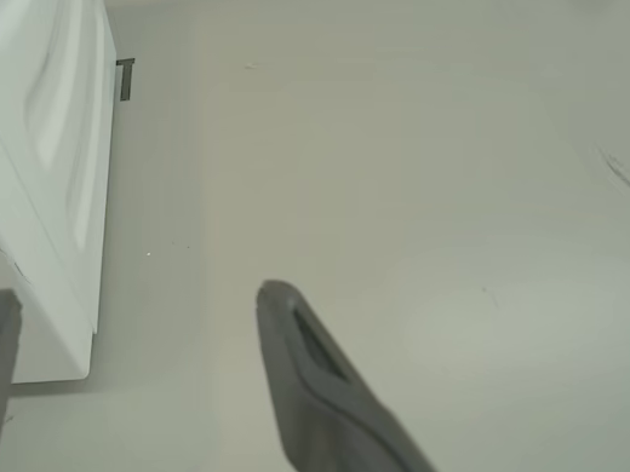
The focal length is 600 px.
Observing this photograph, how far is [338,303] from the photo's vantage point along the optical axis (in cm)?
51.7

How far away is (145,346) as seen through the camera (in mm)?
483

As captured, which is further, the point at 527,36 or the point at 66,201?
the point at 527,36

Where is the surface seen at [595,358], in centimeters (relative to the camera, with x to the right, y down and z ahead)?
(19.6, 8.9, 49.9)

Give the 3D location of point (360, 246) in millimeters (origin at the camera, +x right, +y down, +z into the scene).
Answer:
(37, 9, 555)

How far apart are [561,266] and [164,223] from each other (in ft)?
1.100

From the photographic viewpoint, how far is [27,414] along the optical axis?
441 mm

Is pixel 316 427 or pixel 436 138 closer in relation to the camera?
pixel 316 427

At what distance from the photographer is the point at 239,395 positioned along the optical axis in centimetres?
46.3

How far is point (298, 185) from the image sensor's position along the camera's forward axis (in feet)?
1.962

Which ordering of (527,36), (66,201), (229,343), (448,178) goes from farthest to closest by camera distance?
(527,36)
(448,178)
(229,343)
(66,201)

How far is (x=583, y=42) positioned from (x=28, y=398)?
2.203ft

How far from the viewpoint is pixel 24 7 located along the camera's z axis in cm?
35.3

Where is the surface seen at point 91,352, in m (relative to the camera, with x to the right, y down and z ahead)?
(-0.183, 0.100, 0.475)

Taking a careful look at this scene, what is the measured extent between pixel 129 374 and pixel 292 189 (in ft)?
0.784

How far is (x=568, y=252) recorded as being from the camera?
0.558 metres

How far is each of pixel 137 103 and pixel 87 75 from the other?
0.489 ft

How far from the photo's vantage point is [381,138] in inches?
25.05

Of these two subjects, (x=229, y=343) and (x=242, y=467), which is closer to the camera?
(x=242, y=467)

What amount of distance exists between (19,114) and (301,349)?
12.05 inches

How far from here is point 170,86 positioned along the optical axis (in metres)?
0.686

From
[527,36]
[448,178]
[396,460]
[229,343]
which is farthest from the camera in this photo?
[527,36]

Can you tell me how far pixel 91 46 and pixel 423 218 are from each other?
0.354 m
